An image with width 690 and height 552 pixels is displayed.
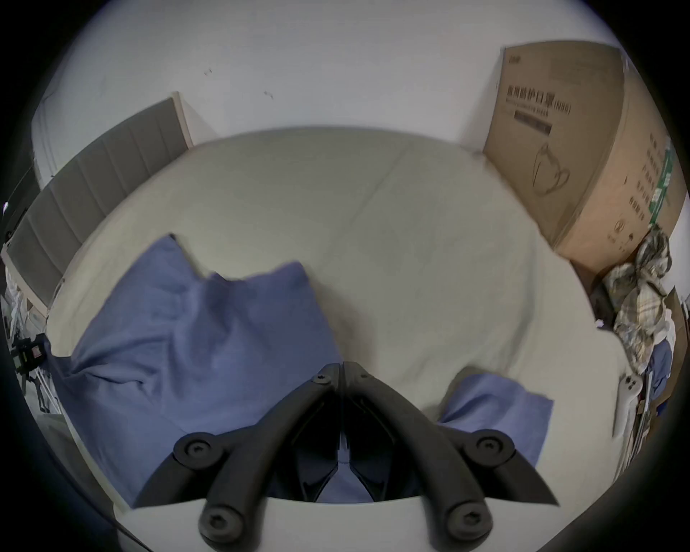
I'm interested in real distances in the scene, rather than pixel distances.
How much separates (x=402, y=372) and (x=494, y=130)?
886mm

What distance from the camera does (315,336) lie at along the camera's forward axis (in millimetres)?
181

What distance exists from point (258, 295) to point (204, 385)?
11.1 cm

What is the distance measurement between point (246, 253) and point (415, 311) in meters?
0.22

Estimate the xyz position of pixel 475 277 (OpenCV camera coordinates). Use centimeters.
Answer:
(16.8, 0.2, 22.9)

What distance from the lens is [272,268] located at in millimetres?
239

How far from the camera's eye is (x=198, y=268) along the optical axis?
0.792ft

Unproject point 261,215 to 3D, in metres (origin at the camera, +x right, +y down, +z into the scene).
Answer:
(-0.136, -0.100, 0.307)

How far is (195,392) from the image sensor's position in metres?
0.14

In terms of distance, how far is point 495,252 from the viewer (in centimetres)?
25.8

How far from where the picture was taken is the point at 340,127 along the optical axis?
703 millimetres

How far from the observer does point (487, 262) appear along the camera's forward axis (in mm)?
245

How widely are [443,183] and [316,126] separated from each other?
65.7cm

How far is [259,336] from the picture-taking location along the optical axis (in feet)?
0.58

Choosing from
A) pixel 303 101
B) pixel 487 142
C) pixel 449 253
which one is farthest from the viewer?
pixel 303 101

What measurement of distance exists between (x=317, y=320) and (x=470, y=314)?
6.53 inches

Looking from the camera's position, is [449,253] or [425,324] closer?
[425,324]

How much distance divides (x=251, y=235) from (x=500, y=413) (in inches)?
14.62

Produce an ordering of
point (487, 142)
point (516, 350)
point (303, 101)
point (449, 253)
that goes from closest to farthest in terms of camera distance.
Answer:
point (516, 350)
point (449, 253)
point (487, 142)
point (303, 101)

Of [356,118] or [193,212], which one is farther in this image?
[356,118]

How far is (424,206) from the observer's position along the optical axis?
32.0 centimetres

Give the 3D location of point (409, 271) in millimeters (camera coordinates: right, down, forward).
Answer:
(76, -6, 234)
